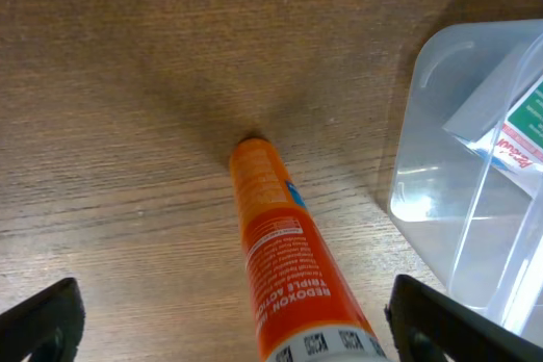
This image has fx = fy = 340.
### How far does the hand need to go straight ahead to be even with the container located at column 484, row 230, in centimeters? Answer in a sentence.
To be level with the container located at column 484, row 230, the gripper must still advance 11.1 centimeters.

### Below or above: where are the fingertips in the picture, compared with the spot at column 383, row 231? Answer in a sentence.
In the picture, the fingertips are below the spot at column 383, row 231.

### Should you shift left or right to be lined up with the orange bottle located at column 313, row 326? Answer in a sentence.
With the gripper as reference, the orange bottle located at column 313, row 326 sits to the right.

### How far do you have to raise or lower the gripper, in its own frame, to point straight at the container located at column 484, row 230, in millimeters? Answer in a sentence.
The gripper's vertical error to the container located at column 484, row 230, expressed in its own frame, is 57 millimeters down.

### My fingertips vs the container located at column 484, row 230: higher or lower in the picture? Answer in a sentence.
The fingertips are lower in the picture.

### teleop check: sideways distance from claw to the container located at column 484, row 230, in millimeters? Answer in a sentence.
Centering the tool tip on the container located at column 484, row 230 calls for a sideways translation of 161 millimeters right.

